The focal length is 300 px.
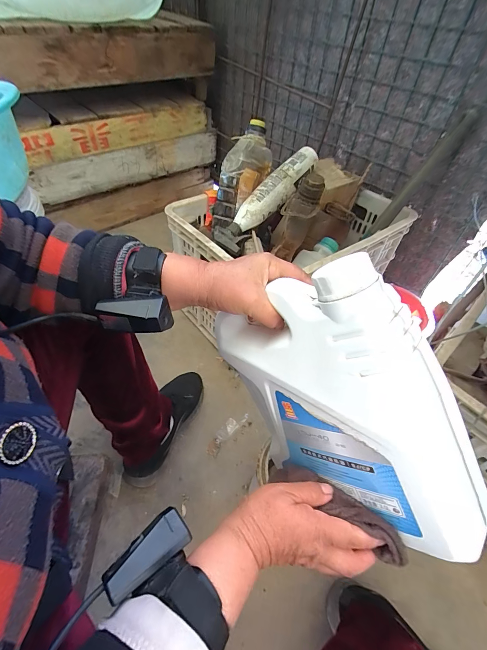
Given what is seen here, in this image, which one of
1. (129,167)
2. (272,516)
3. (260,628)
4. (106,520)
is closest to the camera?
(272,516)

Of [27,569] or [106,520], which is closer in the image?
[27,569]

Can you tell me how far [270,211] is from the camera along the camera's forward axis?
2.297 feet

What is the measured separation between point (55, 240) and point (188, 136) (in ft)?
3.090

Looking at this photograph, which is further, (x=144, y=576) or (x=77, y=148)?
(x=77, y=148)

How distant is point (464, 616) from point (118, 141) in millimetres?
1321

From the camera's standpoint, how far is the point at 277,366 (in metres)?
0.295

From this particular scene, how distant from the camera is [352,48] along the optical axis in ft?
2.394

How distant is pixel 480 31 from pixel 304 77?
40.1 centimetres

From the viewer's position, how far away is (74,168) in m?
0.893

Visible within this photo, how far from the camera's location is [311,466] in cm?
33.4

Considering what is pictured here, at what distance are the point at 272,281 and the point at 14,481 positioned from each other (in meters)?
0.244

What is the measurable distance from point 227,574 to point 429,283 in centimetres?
81.2

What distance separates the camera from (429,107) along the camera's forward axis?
2.171 ft

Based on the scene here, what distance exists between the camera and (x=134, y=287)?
30.2 cm

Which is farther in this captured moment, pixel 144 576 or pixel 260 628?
pixel 260 628

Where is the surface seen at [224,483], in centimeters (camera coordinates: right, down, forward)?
(-3.6, 29.6, 56.3)

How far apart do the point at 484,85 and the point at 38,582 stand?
3.181 feet

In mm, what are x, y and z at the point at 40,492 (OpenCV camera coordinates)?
(-132, 109, 196)

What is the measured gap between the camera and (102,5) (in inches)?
27.84

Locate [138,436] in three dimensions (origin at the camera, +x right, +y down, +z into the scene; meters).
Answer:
(-0.168, 0.179, 0.485)

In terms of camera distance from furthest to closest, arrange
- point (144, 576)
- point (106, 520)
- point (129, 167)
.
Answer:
point (129, 167), point (106, 520), point (144, 576)

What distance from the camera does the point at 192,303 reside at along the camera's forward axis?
32.0 cm
